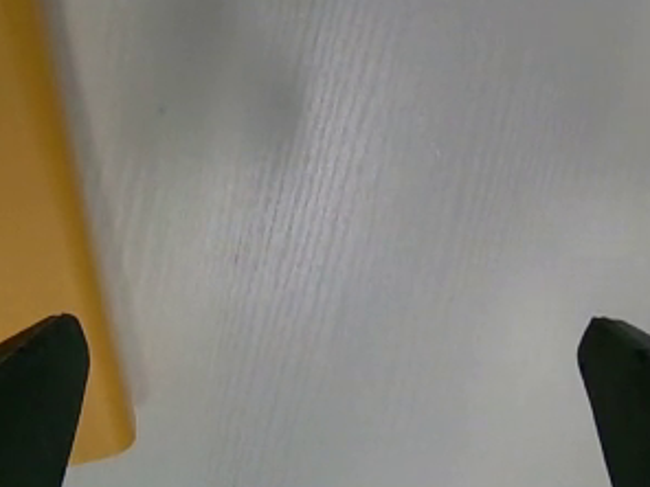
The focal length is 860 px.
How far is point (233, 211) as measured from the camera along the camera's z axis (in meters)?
0.276

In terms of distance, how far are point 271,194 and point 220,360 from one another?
0.060 meters

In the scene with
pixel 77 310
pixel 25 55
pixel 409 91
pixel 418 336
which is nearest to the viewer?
pixel 25 55

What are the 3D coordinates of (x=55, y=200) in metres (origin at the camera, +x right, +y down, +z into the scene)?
(-0.075, -0.012, 0.240)

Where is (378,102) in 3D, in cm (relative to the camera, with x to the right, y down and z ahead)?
(1.7, -4.5, 27.4)

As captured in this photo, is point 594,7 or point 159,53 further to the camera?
point 594,7

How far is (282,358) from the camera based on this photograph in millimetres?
296

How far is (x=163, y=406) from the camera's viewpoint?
11.51 inches

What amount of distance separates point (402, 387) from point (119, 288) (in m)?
0.106

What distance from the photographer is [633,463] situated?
12.6cm

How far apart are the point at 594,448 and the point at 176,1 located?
0.753 ft

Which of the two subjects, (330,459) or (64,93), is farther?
(330,459)

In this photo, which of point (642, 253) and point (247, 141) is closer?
point (247, 141)

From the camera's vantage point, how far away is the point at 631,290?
12.45 inches

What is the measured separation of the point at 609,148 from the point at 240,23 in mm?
135

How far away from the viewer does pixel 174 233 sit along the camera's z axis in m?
0.274

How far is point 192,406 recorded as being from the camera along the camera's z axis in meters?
0.294

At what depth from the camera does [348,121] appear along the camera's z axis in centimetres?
27.4

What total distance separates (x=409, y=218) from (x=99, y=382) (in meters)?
0.112

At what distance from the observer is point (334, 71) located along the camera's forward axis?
10.54 inches

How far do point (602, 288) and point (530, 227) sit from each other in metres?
0.040

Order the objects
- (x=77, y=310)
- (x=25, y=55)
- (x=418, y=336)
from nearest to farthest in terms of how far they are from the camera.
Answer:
(x=25, y=55) → (x=77, y=310) → (x=418, y=336)

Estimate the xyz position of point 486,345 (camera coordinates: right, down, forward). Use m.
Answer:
(0.059, 0.037, 0.311)
